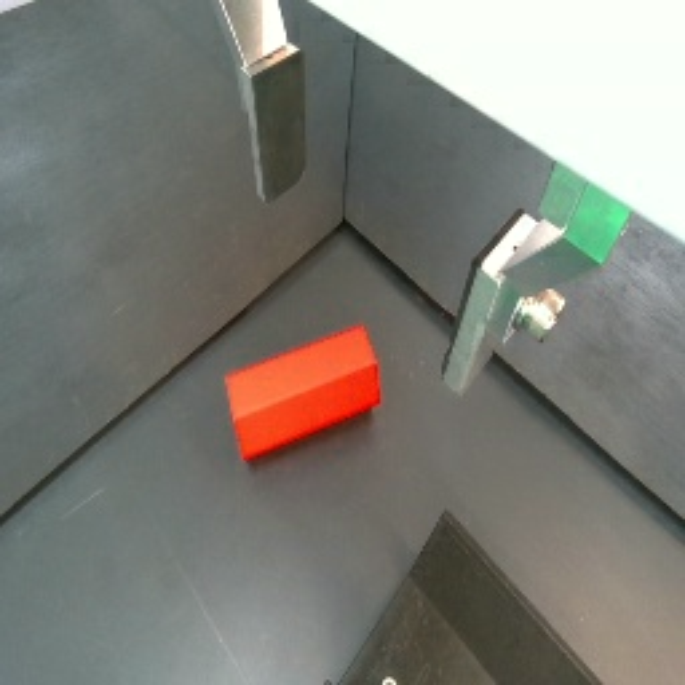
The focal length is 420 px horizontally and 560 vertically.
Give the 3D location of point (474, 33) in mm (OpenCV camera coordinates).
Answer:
(24, -40, 71)

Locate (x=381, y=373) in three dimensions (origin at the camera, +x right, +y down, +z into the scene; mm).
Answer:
(38, 17, 339)

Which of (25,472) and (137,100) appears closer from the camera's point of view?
(25,472)

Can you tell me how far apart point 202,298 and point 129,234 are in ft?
0.208

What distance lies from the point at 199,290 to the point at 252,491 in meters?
0.130

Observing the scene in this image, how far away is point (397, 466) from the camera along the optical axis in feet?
0.990

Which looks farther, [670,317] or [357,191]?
[357,191]

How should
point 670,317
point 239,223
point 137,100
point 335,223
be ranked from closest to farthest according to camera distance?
point 670,317
point 137,100
point 239,223
point 335,223

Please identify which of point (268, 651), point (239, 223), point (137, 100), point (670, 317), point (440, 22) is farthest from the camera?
point (239, 223)

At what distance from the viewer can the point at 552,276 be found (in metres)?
0.099

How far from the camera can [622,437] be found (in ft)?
0.956

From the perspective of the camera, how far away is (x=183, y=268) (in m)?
0.331

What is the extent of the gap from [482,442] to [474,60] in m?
0.269

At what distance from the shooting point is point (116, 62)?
0.301m

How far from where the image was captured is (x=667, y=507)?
288mm

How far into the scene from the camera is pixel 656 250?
28.4cm

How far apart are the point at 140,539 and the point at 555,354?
311 millimetres

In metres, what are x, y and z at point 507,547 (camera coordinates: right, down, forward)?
(0.114, 0.100, 0.275)

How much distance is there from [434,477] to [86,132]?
30.7 cm

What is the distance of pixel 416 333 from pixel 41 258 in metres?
0.282

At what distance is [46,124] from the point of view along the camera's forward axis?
281 mm

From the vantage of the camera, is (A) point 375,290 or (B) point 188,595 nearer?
(B) point 188,595

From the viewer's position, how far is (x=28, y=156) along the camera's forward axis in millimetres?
277
